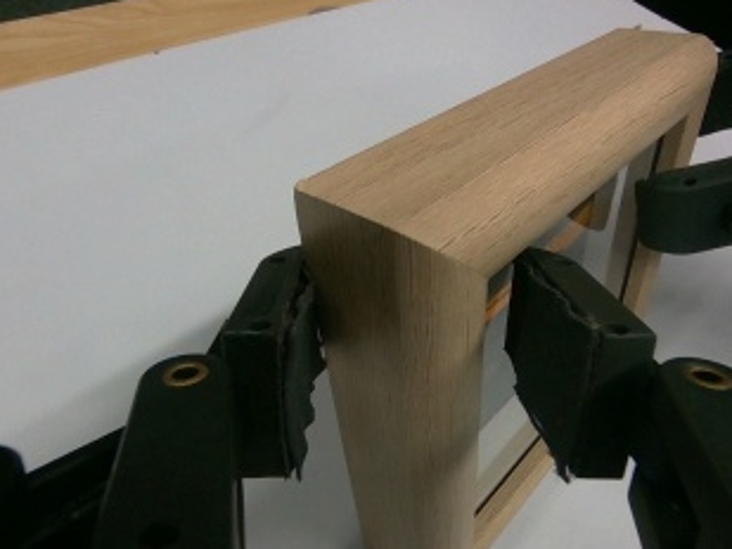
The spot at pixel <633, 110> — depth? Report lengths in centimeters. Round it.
About 10 centimeters.
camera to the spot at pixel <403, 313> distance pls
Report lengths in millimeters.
About 75 millimeters.
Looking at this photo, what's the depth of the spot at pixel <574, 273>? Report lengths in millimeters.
About 80 millimeters.
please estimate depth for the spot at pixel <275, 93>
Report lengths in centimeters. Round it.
About 28 centimeters.
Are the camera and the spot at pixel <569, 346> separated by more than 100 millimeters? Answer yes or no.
No.
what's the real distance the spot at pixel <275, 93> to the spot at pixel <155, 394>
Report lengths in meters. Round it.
About 0.24 meters.
